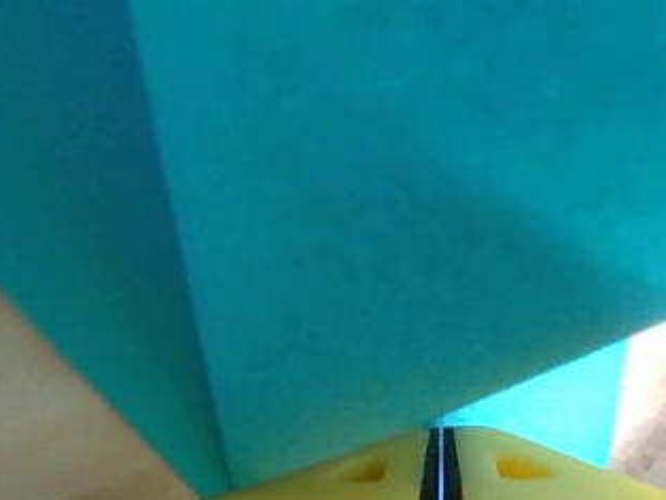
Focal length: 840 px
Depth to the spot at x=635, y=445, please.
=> 156 millimeters.
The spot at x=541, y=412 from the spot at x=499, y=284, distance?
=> 32 millimeters.
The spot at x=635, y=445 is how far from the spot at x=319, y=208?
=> 110 millimeters.
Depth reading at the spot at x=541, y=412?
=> 118 millimeters.
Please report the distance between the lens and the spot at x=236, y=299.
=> 71 millimeters.
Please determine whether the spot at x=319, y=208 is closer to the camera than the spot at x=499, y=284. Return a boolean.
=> True
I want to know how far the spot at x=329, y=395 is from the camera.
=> 84 millimeters.
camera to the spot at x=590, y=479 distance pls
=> 76 millimeters.
